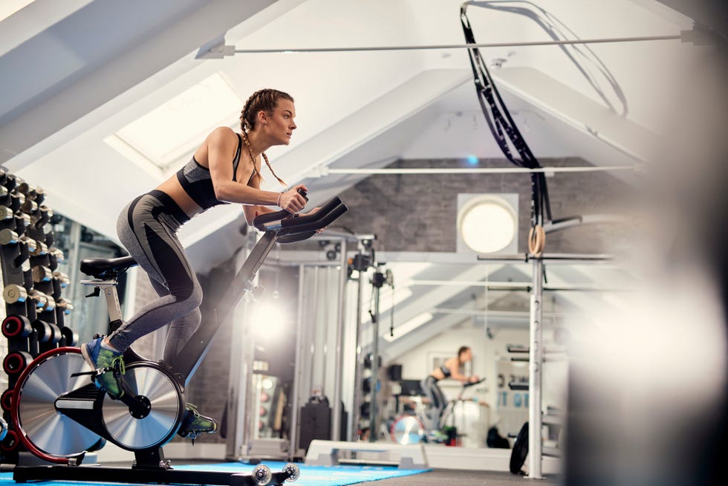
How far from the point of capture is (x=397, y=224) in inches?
367

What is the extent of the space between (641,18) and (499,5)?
4.31 feet

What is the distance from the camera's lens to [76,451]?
2854mm

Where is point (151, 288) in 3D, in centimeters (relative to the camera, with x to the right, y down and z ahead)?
(-202, 43, 718)

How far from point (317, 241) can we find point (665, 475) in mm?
7991

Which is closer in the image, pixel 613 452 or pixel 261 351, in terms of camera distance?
pixel 613 452

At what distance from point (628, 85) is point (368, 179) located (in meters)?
3.69

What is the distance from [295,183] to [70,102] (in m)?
3.49

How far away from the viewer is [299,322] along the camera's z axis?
825 cm

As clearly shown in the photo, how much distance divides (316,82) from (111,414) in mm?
4603

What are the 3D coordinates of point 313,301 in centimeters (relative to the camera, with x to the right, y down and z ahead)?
(-56, 64, 834)

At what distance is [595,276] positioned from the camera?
28.7 ft

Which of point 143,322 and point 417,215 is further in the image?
point 417,215

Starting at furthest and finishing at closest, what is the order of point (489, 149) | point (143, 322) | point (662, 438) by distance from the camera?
point (489, 149) > point (143, 322) > point (662, 438)

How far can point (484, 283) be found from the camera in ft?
30.4

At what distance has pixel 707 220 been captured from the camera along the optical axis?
1.45 feet

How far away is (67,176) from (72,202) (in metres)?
0.22

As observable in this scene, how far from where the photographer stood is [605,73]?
677 cm

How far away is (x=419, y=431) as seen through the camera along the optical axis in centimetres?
898

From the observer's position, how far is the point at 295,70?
6336 millimetres

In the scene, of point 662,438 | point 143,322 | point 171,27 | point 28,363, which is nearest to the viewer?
point 662,438

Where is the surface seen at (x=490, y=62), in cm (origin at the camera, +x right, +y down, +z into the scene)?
(129, -184, 773)

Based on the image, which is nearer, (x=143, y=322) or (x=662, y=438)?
(x=662, y=438)
